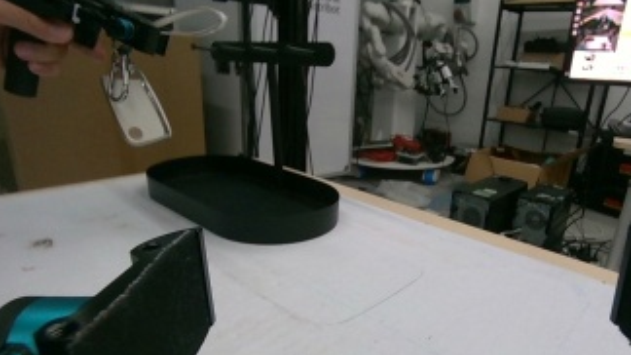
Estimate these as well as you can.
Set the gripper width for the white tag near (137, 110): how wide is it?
From the image, the width of the white tag near (137, 110) is estimated at 0.040 m.

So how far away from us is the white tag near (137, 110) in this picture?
From the viewpoint of this photo, the white tag near (137, 110) is 0.380 m away.

